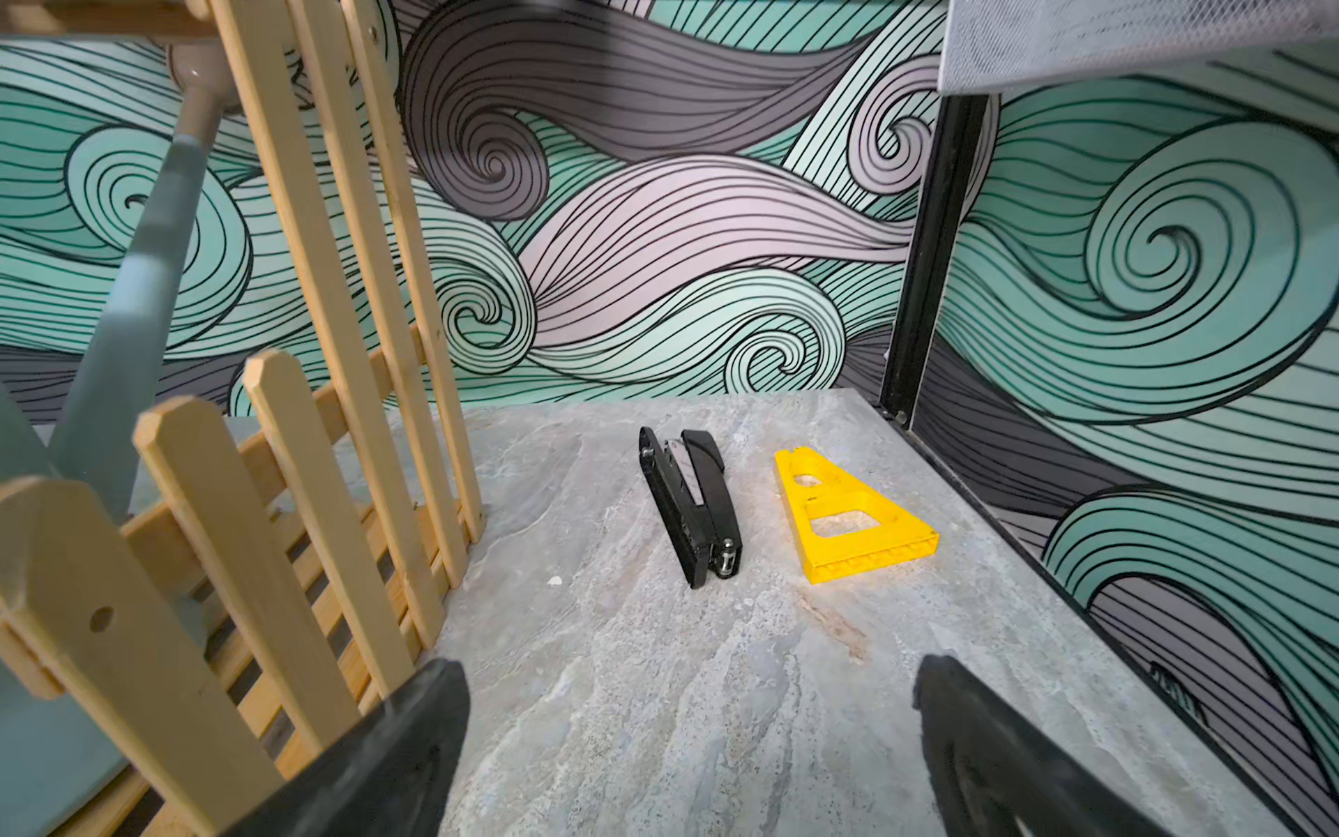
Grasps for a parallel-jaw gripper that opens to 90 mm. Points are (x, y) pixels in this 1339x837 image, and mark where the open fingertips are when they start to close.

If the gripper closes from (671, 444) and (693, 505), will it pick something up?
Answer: No

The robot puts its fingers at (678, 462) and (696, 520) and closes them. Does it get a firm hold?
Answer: No

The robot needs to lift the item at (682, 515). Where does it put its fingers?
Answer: [[642, 506], [738, 497]]

